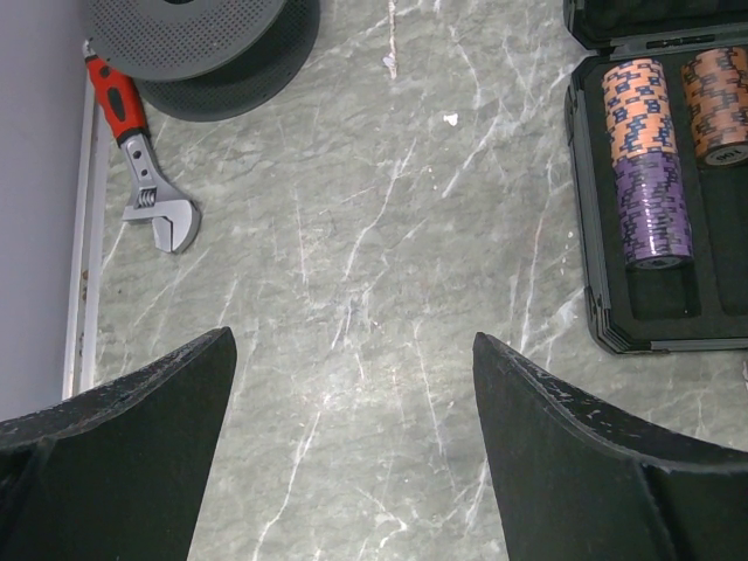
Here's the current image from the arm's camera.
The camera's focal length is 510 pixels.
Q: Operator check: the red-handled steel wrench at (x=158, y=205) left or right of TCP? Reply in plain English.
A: Pretty sure it's left.
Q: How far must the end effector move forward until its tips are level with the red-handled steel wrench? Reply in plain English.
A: 0.246 metres along the approach axis.
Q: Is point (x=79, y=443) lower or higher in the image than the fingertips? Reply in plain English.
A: In the image, point (x=79, y=443) appears lower than the fingertips.
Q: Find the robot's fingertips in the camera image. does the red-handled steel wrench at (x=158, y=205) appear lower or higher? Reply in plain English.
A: In the camera image, the red-handled steel wrench at (x=158, y=205) appears higher than the robot's fingertips.
